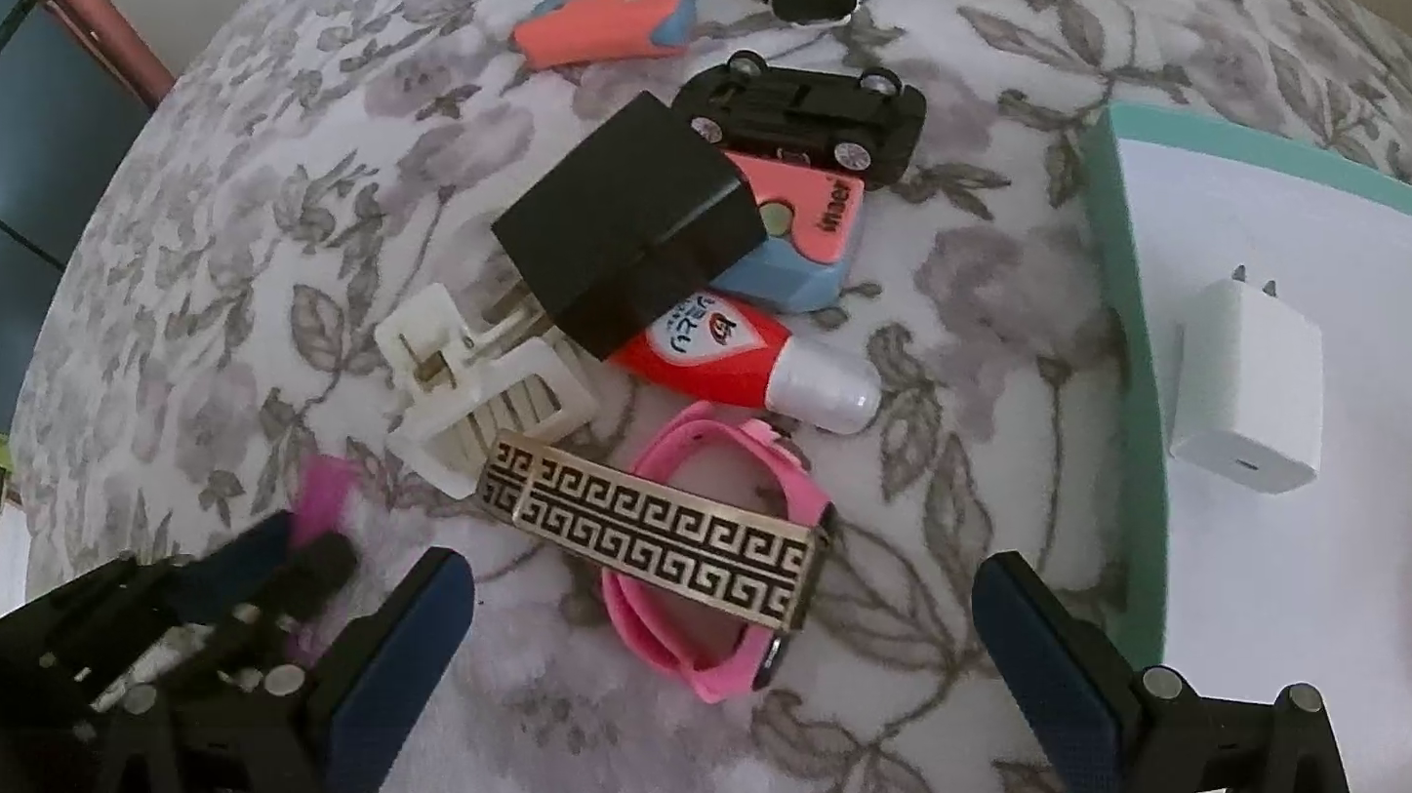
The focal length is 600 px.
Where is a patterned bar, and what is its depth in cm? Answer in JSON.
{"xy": [742, 564], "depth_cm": 10.5}
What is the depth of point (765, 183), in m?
0.15
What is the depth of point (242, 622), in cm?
10.5
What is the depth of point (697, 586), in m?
0.11
